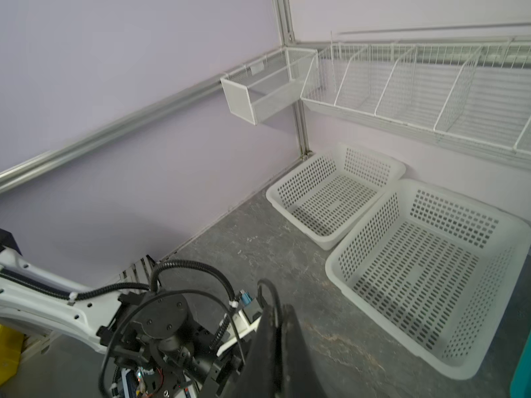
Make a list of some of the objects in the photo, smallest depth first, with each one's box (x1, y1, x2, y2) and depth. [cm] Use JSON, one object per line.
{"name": "white plastic basket", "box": [221, 47, 317, 125], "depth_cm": 72.1}
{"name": "white plastic basket", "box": [266, 143, 406, 250], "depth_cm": 75.7}

